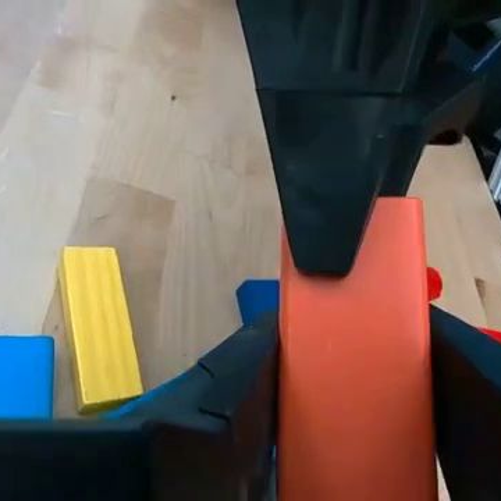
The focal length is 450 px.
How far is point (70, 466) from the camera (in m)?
0.035
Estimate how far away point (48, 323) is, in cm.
19.5
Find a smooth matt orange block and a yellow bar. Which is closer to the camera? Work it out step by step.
Smooth matt orange block: pixel (355, 451), depth: about 8.1 cm
Yellow bar: pixel (95, 306), depth: about 19.6 cm
Comparison: 8.1 < 19.6
Answer: smooth matt orange block
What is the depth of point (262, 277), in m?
0.275
